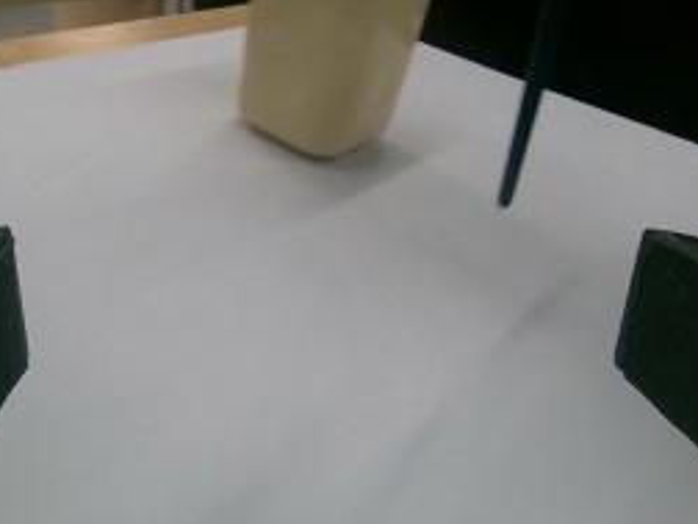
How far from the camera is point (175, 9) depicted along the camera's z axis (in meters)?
1.870

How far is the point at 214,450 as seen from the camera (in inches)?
7.64

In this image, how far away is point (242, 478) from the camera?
0.189 metres

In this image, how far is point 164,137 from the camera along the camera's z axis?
13.71 inches

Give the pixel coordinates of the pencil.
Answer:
(535, 76)

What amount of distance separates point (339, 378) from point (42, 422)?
0.108m

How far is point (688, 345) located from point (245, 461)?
0.141 metres

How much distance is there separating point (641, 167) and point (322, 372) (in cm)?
35.3

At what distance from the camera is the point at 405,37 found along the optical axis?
13.85 inches

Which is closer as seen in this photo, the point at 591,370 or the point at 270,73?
the point at 591,370

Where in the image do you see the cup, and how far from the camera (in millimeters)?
[336, 40], 323 millimeters

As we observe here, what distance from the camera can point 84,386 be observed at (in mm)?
198

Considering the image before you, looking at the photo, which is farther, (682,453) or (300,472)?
(682,453)

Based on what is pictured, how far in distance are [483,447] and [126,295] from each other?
0.148 m

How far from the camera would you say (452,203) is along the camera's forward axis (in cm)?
36.9

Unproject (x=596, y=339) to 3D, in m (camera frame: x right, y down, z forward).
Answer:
(0.112, 0.035, 0.297)

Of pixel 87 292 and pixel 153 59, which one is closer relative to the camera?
pixel 87 292

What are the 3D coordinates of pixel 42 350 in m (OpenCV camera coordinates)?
(-0.110, 0.032, 0.204)

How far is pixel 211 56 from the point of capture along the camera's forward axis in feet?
1.539
